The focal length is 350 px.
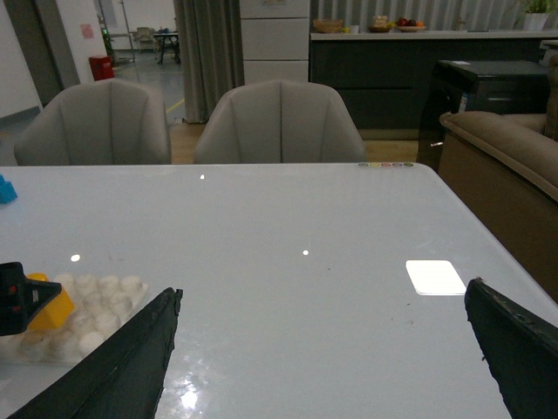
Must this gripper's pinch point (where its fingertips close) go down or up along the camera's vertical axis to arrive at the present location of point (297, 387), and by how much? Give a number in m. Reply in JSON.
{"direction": "down", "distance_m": 0.160}

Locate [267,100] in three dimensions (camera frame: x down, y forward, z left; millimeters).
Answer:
(-320, 986, 34)

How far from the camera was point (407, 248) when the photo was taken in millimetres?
579

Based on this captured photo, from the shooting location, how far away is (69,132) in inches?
41.79

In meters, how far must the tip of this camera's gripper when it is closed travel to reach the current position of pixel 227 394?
0.310

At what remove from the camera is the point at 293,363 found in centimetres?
38.8

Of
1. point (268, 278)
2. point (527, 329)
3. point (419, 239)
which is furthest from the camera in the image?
point (419, 239)

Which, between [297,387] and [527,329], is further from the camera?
[297,387]

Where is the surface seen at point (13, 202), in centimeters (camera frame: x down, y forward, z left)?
(-2.5, 74.2, 57.4)

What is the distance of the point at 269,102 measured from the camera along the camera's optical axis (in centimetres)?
98.6

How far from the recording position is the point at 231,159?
3.244 feet

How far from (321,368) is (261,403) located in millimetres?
76

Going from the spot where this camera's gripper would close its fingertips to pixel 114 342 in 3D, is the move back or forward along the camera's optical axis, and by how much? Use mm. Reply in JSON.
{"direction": "back", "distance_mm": 25}

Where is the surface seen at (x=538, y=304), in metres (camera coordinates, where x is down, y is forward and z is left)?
(0.122, 0.464, -0.350)

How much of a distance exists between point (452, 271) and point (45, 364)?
1.790 ft

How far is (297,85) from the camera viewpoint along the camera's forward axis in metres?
0.983

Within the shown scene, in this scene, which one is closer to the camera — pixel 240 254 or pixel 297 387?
pixel 297 387

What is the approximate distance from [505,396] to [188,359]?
1.201 ft

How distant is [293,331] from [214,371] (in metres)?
0.106

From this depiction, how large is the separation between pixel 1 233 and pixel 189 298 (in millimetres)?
428

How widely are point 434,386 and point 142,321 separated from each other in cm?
37.4

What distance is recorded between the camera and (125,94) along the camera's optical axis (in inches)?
40.53

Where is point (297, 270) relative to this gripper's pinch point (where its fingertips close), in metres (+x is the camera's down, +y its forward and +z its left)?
(0.064, 0.433, -0.020)

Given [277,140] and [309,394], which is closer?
[309,394]

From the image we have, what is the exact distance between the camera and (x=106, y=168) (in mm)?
900

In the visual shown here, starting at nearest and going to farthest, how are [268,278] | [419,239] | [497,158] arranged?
[268,278], [419,239], [497,158]

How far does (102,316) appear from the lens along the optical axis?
40.6 centimetres
